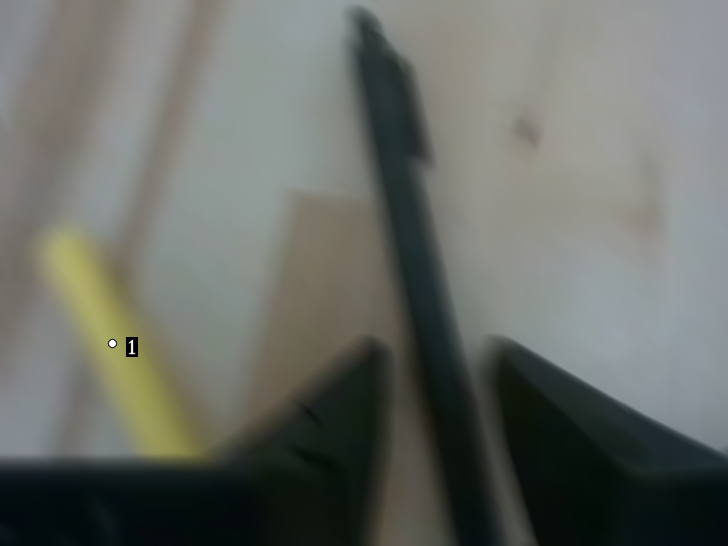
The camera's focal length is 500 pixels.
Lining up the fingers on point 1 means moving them 75 millimeters left and 2 millimeters up.
